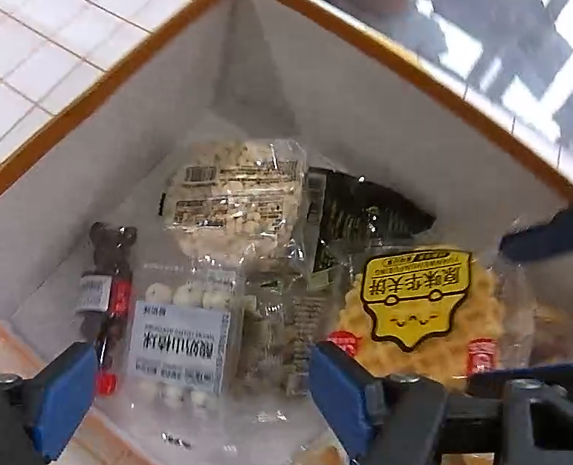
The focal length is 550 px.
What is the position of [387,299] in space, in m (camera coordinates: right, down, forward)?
(0.048, 0.031, 0.258)

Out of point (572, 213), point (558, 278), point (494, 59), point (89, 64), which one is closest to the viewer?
point (572, 213)

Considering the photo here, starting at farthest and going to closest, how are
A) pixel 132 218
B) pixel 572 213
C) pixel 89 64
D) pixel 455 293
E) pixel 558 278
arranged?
1. pixel 89 64
2. pixel 132 218
3. pixel 558 278
4. pixel 455 293
5. pixel 572 213

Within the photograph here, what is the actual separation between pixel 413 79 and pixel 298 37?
6.9cm

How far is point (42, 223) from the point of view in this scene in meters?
0.256

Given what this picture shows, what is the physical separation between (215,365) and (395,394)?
16.6 cm

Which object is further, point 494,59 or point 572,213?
point 494,59

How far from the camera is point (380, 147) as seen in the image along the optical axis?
1.059 feet

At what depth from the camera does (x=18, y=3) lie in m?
0.381

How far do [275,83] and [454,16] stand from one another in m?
1.163

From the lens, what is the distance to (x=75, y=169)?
25.3 cm

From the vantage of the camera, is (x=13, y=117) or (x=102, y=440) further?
(x=13, y=117)

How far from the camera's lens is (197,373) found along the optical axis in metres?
0.260

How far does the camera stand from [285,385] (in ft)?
0.884

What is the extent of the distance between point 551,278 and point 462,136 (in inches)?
3.74

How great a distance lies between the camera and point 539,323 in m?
0.279

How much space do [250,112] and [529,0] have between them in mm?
1425

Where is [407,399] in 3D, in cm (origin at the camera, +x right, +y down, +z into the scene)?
(2.2, 3.0, 9.6)

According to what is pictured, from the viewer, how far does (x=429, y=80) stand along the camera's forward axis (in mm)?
264

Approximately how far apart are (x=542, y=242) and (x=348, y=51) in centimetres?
13.9

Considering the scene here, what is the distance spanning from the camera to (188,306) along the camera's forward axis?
263 millimetres

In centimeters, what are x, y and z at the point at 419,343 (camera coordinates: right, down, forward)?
(6.1, 5.0, 24.3)

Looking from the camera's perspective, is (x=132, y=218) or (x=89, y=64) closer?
(x=132, y=218)
